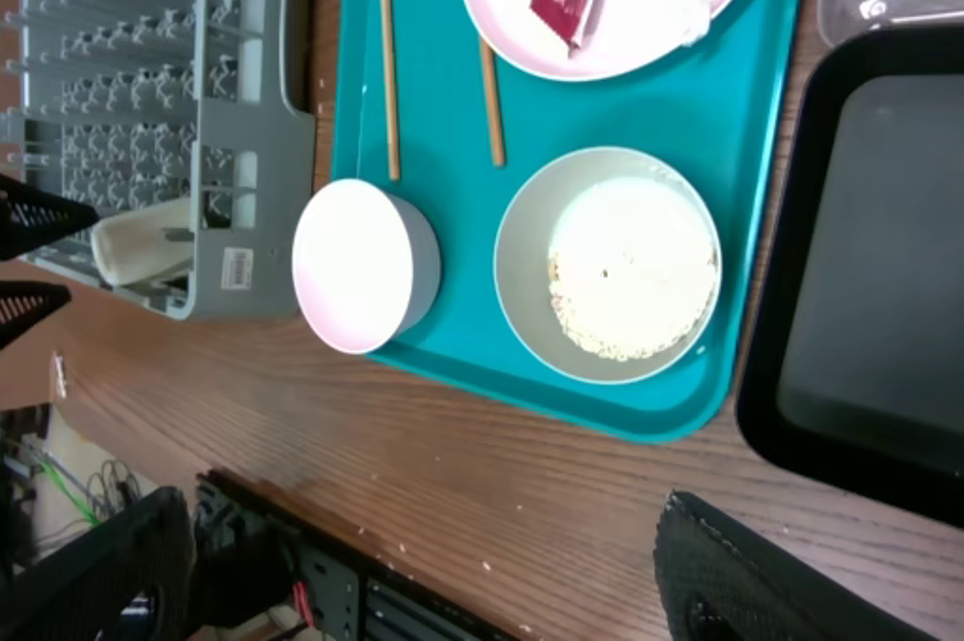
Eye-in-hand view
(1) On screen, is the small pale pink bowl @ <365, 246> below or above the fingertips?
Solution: Above
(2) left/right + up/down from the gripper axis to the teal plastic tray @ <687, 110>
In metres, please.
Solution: Right 0.138 m, up 0.029 m
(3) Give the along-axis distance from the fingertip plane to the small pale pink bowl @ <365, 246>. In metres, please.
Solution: 0.356 m
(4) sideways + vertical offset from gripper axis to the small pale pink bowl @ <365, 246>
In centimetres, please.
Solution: Left 4.4 cm, down 8.1 cm
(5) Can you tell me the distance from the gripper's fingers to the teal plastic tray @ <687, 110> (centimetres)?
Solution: 29.6 cm
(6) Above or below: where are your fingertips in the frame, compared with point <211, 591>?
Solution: Above
